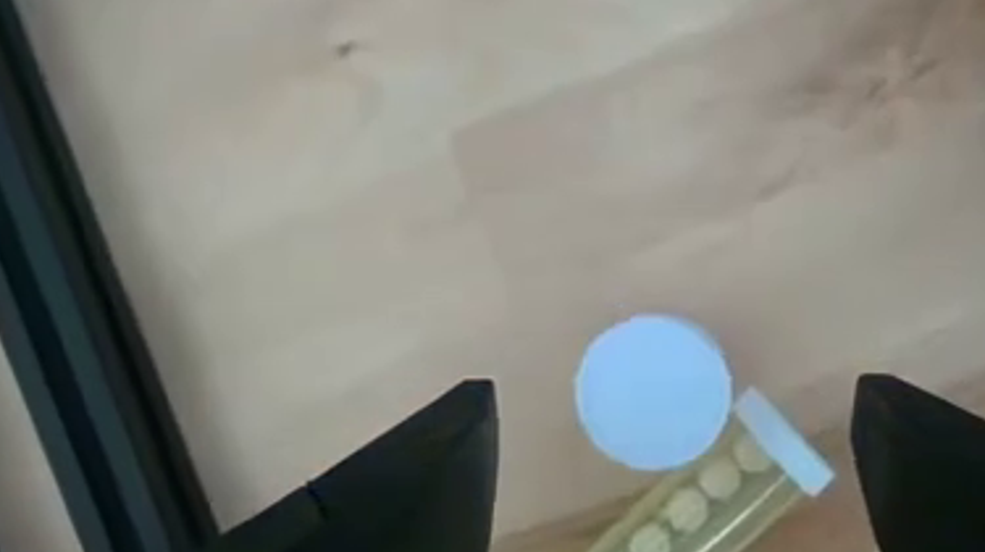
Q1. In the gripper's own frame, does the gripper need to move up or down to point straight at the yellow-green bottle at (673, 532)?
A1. down

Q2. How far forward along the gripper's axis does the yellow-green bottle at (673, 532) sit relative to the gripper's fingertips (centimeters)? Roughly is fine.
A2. 7 centimeters

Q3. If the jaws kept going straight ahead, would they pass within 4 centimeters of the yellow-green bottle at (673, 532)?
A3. no

